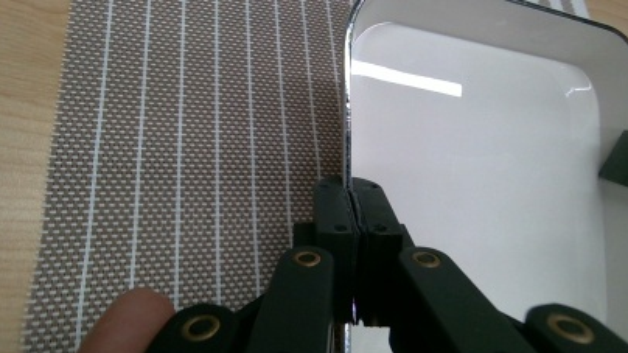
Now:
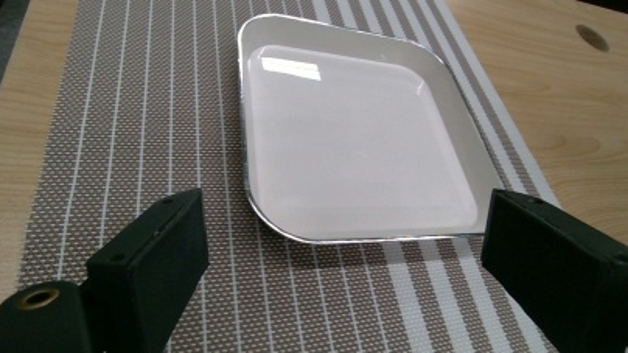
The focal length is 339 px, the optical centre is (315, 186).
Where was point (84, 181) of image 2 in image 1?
[102, 244]
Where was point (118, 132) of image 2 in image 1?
[146, 164]
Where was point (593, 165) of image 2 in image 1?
out of view
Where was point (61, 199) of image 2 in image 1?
[71, 275]
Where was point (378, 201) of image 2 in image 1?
[473, 261]
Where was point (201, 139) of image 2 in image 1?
[257, 172]
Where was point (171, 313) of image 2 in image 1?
on the gripper
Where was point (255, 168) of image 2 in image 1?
hidden
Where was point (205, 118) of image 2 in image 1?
[262, 139]
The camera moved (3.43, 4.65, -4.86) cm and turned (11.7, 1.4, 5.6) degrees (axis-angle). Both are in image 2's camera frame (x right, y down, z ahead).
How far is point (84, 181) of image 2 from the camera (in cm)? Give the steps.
In image 1: (102, 244)
Lens distortion: small
Corrected for the turn = (102, 244) rotated by (-11.7, -1.4, -5.6) degrees = (86, 344)
Shift in y = 344 - 181 = 163 px
Pixels from centre = 344 - 186 = 158 px
Depth = (focal length × move down - pixels from centre × move ahead) / shift = (339 × 4.65 - 158 × (-4.86)) / 163 = (1576.35 - (-767.88)) / 163 = 2344.23 / 163 = 14.4 cm
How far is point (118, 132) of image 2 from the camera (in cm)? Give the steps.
In image 1: (146, 164)
Lens distortion: small
Corrected for the turn = (146, 164) rotated by (-11.7, -1.4, -5.6) degrees = (135, 251)
Shift in y = 251 - 132 = 119 px
Pixels from centre = 251 - 186 = 65 px
Depth = (focal length × move down - pixels from centre × move ahead) / shift = (339 × 4.65 - 65 × (-4.86)) / 119 = (1576.35 - (-315.9)) / 119 = 1892.25 / 119 = 15.9 cm
